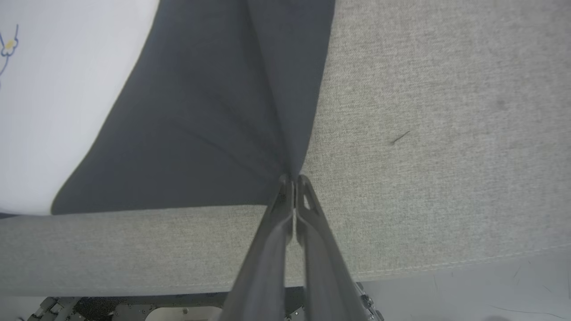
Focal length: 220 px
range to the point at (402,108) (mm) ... 123
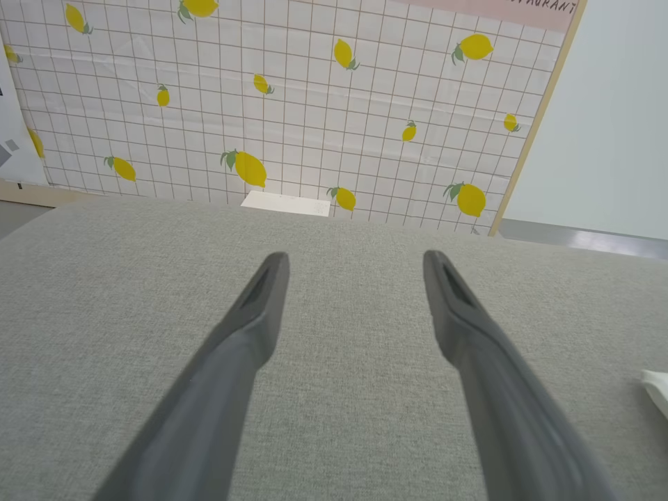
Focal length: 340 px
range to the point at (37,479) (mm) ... 159
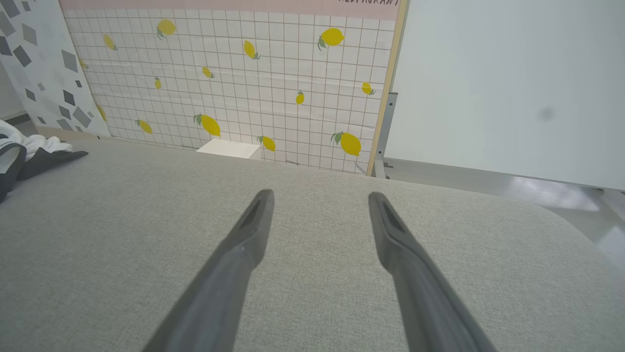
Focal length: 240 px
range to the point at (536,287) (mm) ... 257
